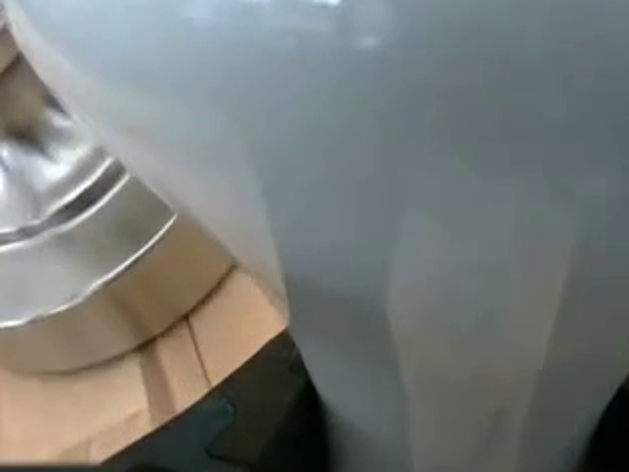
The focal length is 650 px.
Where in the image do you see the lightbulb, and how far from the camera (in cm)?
[503, 157], 5.0 cm

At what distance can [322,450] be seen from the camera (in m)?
0.08

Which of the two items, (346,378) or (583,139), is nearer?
(583,139)

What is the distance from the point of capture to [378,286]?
6.2 centimetres

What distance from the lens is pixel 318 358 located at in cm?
7.2

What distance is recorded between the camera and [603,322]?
0.197 feet

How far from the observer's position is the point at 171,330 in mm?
206

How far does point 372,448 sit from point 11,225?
0.15m

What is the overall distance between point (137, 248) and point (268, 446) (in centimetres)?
13.9

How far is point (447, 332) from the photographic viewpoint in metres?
0.06

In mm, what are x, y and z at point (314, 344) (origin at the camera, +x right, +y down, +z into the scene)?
(0, 12, 71)

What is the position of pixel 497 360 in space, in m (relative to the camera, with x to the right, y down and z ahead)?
(0.019, 0.013, 0.064)

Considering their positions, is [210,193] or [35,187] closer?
[210,193]

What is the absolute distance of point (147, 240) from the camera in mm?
193

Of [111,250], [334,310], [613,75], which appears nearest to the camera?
[613,75]

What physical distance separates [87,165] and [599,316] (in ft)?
0.55

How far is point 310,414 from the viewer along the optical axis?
0.07 meters
